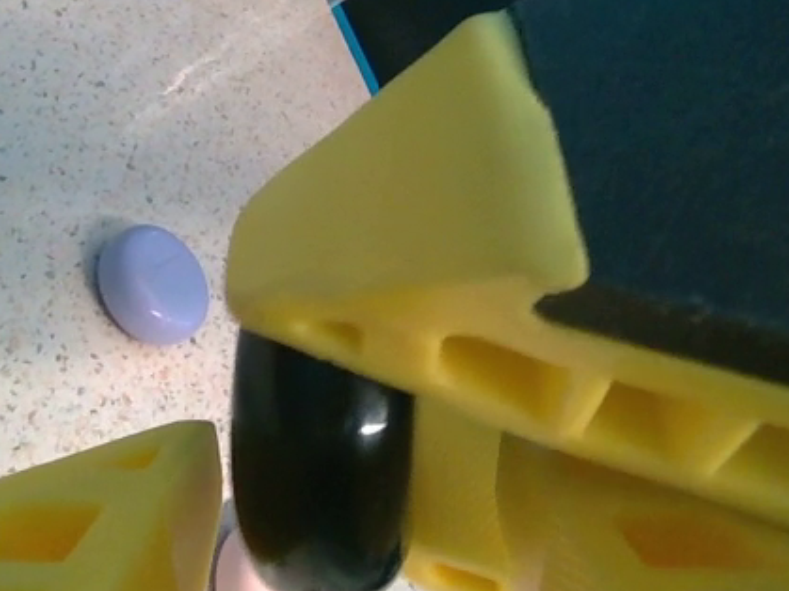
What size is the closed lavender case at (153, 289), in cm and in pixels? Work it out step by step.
Real size ≈ 4.8 cm
Edge pixels: (123, 230), (180, 343)
Size in the image = √((180 − 123)² + (343 − 230)²) = 127 px
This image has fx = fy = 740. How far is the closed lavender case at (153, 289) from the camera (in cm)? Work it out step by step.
Depth = focal length × real size / size in the image = 740 × 4.8 / 127 = 28.0 cm
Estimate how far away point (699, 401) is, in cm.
5.4
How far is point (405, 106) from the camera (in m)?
0.073
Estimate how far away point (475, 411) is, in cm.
6.8
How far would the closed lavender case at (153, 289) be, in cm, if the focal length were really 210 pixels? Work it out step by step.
Depth = focal length × real size / size in the image = 210 × 4.8 / 127 = 7.9 cm
